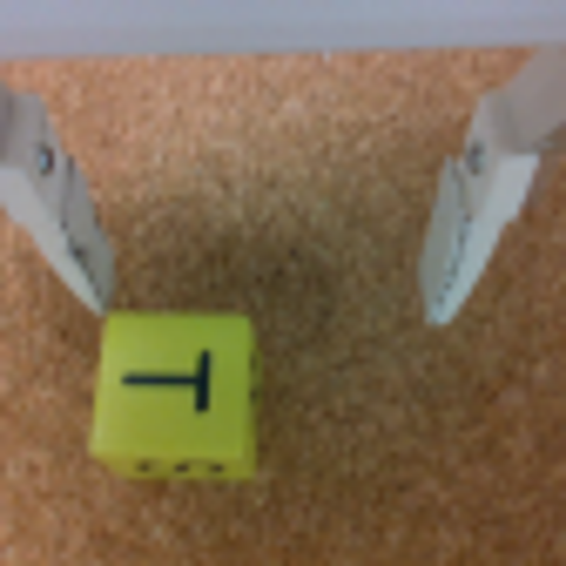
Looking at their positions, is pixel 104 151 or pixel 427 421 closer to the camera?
pixel 427 421

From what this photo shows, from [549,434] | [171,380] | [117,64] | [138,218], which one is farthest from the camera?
[117,64]

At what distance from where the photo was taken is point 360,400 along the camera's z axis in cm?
19.2

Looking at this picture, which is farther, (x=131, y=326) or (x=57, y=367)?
(x=57, y=367)

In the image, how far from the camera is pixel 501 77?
23.5 centimetres

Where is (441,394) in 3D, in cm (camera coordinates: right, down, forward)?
(4.1, 3.0, 19.2)

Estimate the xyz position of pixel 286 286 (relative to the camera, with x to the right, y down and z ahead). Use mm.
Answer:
(-1, 1, 207)

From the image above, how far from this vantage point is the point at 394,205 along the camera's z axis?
21.7cm

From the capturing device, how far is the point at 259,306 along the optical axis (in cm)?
20.4

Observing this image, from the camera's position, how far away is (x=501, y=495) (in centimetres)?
18.1

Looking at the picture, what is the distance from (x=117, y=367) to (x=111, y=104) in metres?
0.108

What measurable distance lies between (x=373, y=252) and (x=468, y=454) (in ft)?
0.208

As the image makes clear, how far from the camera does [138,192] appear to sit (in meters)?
0.222

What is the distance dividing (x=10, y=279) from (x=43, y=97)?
6.7cm

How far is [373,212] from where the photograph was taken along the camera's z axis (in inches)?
8.52

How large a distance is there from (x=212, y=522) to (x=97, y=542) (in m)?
0.029

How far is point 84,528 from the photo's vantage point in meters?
0.181

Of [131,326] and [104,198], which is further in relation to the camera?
[104,198]

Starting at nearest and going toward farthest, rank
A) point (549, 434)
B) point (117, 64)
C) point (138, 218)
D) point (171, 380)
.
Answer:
point (171, 380) < point (549, 434) < point (138, 218) < point (117, 64)

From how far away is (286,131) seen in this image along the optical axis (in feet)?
0.752

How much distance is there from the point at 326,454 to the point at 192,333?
5.1 cm

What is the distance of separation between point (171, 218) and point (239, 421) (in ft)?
0.270

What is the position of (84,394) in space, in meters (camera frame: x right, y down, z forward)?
(-0.056, 0.030, 0.195)
